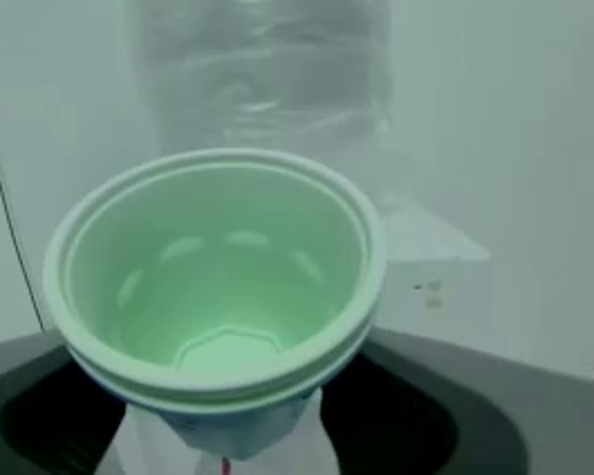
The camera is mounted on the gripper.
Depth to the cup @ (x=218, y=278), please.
4 inches
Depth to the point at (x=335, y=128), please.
10 inches
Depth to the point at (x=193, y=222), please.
4 inches
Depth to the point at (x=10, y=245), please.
20 inches
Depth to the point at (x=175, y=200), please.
4 inches
